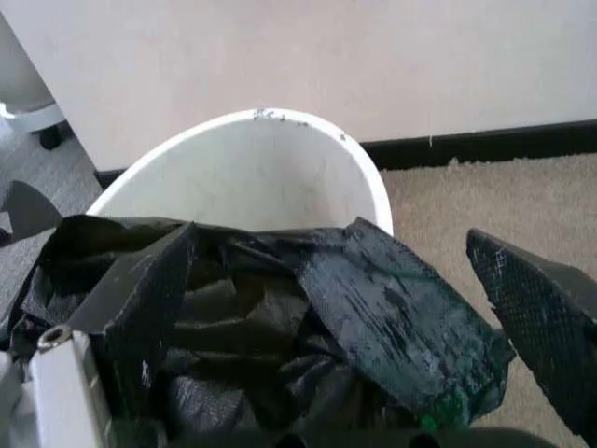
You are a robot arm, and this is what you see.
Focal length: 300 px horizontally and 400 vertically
Q1. Which is the more distant of the point at [577, 121] and the point at [64, 265]?
Options: the point at [64, 265] | the point at [577, 121]
A1. the point at [577, 121]

Q2. Say the depth of the point at [470, 139].
Options: 0.567 m | 0.376 m
A2. 0.567 m

Q3. Which is the closer of the two, the point at [32, 149] or the point at [535, 194]?
Options: the point at [535, 194] | the point at [32, 149]
A3. the point at [535, 194]

Q4. what is distance of the point at [142, 88] to the camera
Options: 0.589 m | 0.312 m
A4. 0.589 m

Q5. Please tell me the depth of the point at [336, 33] as seen from the camera.
Options: 0.501 m | 0.897 m
A5. 0.501 m

